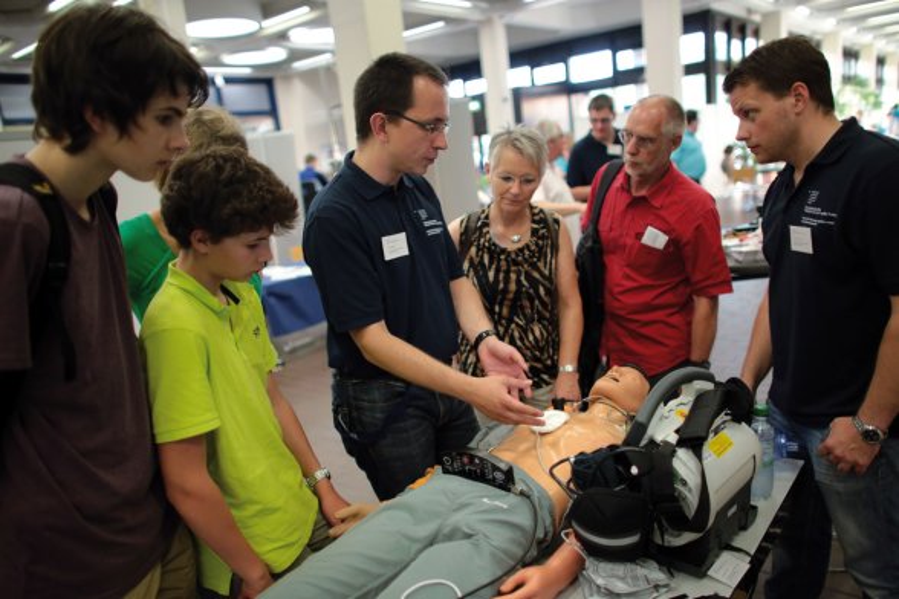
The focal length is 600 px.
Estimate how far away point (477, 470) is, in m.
1.407
